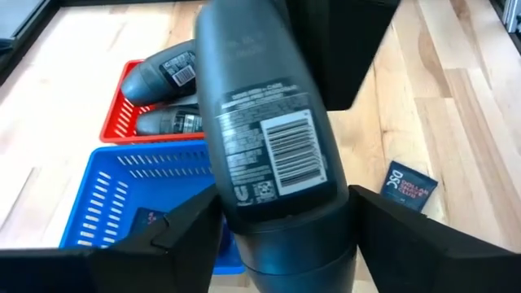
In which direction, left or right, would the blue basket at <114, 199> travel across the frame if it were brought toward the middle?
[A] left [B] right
[B] right
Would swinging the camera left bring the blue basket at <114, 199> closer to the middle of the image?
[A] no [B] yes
[B] yes
